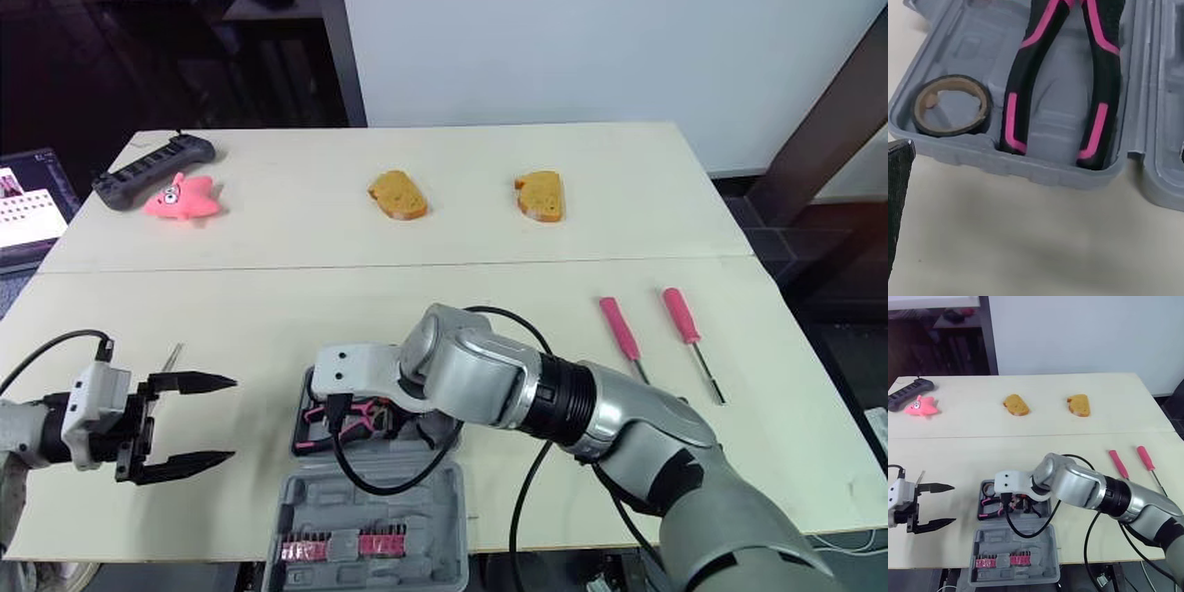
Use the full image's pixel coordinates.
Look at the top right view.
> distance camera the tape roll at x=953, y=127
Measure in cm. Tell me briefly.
Seen from the camera, the tape roll at x=953, y=127 lies at a depth of 20.0 cm.
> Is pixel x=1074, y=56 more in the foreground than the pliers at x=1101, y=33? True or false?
false
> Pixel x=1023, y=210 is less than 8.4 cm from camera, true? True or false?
false
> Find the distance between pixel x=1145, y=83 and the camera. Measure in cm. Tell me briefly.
Pixel x=1145, y=83 has a depth from the camera of 21.3 cm.
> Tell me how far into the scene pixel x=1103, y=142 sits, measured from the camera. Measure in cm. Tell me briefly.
From the viewpoint of this photo, pixel x=1103, y=142 is 18.1 cm away.
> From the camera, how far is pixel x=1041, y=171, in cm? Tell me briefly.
In this image, the depth of pixel x=1041, y=171 is roughly 18.2 cm.
